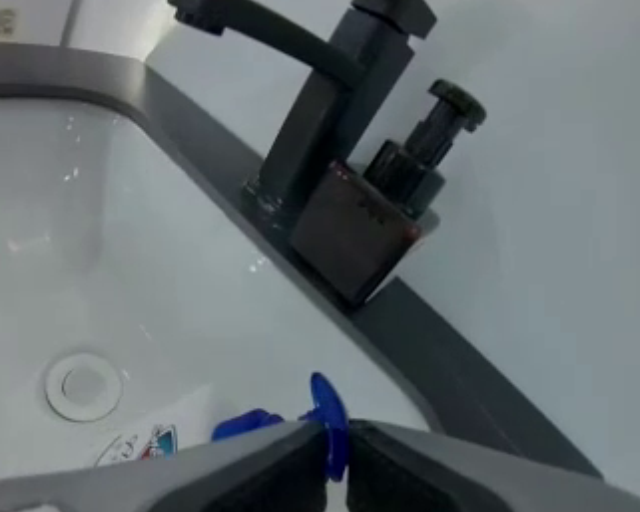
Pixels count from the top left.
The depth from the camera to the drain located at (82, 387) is 0.19 m.
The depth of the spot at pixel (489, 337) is 0.23 m.
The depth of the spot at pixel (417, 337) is 0.20 m.
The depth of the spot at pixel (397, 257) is 0.16 m.
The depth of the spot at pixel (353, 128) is 0.20 m.
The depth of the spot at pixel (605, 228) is 0.17 m.
